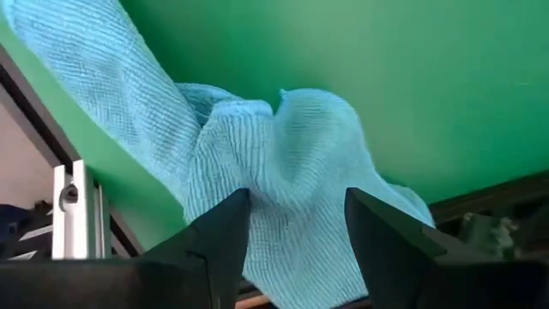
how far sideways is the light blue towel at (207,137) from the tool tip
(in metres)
0.038m to the left
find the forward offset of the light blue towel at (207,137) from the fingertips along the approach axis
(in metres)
0.015m
